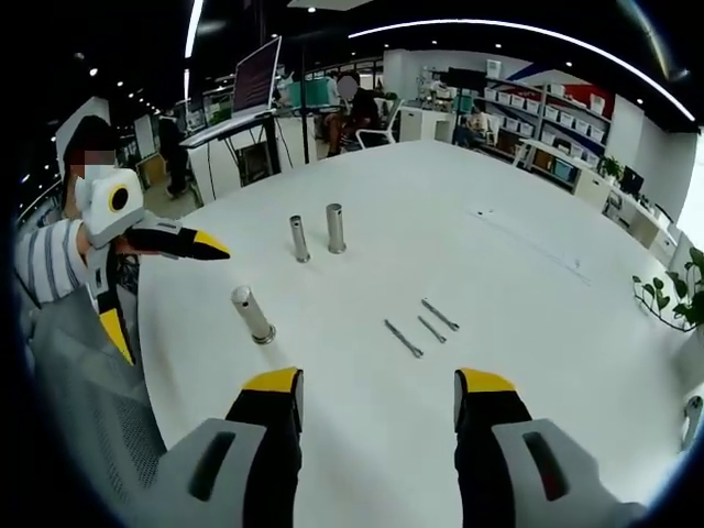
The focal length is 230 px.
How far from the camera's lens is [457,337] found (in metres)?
0.214

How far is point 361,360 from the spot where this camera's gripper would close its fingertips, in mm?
76

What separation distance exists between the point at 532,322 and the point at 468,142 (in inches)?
168.65

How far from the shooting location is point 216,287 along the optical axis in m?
0.258

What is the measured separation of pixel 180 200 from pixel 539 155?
6.253m

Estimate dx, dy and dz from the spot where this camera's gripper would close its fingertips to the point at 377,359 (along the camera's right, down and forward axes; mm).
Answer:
(6, 20, 73)

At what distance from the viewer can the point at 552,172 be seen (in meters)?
3.188

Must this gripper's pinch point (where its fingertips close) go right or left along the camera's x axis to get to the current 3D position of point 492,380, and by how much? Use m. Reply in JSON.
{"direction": "right", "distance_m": 0.052}

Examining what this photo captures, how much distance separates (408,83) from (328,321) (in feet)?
20.148

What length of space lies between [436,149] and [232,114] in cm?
80.1

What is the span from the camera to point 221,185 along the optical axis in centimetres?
164.2

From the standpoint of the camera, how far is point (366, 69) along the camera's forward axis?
13.879 ft

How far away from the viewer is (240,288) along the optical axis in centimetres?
17.3

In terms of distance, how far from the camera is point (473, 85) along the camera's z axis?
2498mm

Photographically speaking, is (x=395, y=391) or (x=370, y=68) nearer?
(x=395, y=391)

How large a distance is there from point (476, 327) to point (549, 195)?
2.078 ft

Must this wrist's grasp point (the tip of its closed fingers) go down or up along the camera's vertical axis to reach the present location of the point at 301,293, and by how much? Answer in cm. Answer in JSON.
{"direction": "up", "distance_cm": 3.4}

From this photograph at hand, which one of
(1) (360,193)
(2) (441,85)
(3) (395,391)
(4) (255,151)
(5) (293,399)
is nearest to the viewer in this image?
(5) (293,399)

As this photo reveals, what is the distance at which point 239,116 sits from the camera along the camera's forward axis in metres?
0.597

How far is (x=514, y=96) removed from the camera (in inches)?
122.81

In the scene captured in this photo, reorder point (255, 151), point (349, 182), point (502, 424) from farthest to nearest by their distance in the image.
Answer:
point (255, 151)
point (349, 182)
point (502, 424)

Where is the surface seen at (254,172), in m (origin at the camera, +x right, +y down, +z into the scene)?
(-1.234, -1.062, 2.195)

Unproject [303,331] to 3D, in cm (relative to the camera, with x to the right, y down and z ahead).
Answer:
(-6.3, 6.2, 21.9)

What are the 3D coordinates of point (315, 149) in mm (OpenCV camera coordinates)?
(-499, -1156, 2004)

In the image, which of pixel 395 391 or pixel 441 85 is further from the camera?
pixel 441 85

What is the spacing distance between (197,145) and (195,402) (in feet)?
1.794
